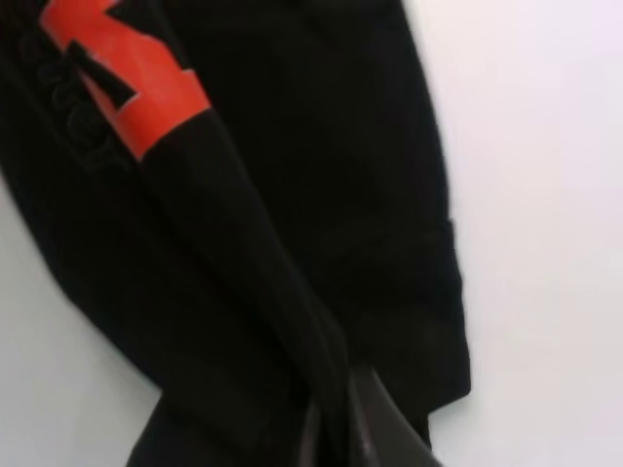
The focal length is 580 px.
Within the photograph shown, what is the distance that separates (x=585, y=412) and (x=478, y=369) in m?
0.196

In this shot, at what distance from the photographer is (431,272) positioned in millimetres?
263

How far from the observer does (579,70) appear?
0.288 metres

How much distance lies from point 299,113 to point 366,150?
0.110ft

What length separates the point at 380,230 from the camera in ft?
0.847

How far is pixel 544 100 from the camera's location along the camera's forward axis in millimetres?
283

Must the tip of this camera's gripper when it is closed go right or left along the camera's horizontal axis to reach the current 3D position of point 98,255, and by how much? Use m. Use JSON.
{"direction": "left", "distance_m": 0.084}

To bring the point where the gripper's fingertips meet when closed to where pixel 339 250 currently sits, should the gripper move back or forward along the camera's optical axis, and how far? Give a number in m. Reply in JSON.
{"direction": "forward", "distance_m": 0.133}

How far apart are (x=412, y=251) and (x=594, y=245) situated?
0.353 feet

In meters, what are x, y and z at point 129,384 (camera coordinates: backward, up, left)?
(-0.234, -0.058, 0.071)

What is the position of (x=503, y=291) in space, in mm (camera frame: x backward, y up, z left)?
(-288, -26, -95)

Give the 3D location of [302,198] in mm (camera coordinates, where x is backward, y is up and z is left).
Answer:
(-248, 17, 3)

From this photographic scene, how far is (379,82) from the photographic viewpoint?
255 mm

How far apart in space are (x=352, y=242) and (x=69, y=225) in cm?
11.4

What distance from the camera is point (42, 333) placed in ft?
0.740

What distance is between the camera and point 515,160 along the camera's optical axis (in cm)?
28.2

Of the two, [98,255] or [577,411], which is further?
[98,255]

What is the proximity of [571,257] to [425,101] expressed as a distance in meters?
0.113

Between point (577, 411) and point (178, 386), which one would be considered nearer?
point (577, 411)

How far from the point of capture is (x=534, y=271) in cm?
29.2

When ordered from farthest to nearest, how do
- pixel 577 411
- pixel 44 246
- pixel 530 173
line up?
pixel 530 173
pixel 44 246
pixel 577 411

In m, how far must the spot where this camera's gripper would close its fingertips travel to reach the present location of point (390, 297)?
0.145

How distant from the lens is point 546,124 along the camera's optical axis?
0.285m

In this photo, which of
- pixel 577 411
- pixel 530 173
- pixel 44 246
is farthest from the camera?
pixel 530 173

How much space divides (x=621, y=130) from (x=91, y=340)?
269 mm

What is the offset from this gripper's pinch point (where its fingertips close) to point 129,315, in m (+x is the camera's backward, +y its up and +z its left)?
(-0.108, 0.001, 0.074)

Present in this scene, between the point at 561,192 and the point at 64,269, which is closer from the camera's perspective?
the point at 64,269
